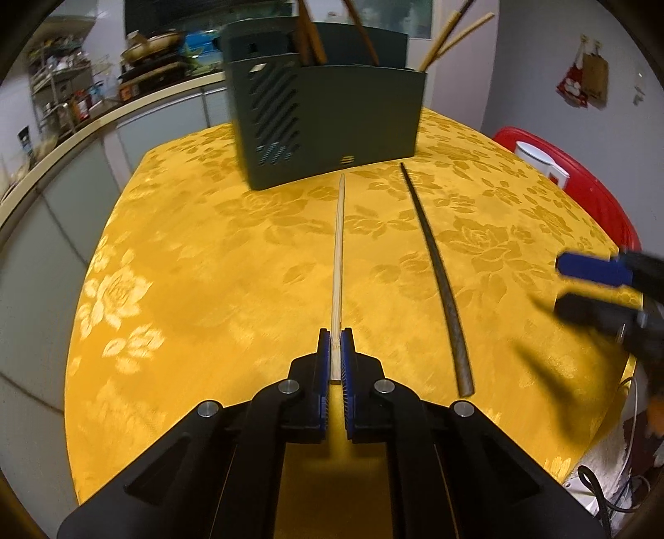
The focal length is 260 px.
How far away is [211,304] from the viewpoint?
14.7cm

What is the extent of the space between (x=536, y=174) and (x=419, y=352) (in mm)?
416

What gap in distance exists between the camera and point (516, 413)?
0.098m

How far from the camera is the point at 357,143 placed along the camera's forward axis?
243mm

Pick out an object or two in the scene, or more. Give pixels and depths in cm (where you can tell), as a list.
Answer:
- dark chopstick (440, 273): 16.1 cm
- white jug (540, 162)
- pale wooden chopstick (338, 257): 17.1 cm
- red stool (581, 183)
- yellow tablecloth (208, 270): 16.5 cm
- dark green utensil holder (332, 125): 21.5 cm

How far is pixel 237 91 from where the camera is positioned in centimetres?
15.5

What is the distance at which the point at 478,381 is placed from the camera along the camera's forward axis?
114 millimetres

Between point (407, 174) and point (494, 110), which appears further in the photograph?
point (494, 110)

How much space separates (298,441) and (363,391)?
0.090 feet

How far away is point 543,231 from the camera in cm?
20.3

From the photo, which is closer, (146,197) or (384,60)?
(384,60)

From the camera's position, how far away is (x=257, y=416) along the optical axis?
65 mm

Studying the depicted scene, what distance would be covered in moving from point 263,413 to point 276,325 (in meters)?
0.074

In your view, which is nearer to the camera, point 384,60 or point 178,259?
point 178,259

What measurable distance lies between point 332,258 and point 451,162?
0.789 ft

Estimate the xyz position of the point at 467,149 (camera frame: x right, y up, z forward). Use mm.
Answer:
(219, 202, 334)

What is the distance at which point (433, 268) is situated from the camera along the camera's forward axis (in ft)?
0.545

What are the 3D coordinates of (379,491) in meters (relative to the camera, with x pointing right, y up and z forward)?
(0.021, -0.096, 0.082)
